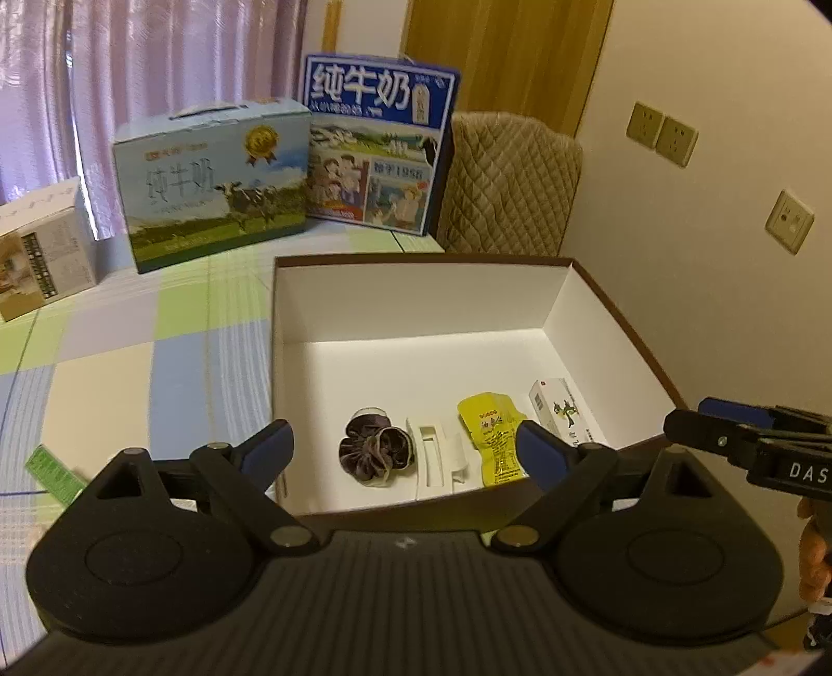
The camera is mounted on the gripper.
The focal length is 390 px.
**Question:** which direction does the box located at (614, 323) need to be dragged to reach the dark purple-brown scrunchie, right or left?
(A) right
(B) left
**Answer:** B

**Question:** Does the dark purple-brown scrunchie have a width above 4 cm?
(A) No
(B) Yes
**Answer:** B

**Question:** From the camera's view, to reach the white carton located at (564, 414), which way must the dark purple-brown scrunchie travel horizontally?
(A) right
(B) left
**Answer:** A

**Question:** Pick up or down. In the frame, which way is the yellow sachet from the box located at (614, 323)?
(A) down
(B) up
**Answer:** A

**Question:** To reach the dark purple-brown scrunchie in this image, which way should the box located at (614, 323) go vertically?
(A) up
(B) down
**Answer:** B

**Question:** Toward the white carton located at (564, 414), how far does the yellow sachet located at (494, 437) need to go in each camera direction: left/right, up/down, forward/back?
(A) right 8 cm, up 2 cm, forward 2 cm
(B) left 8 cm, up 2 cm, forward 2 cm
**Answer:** A

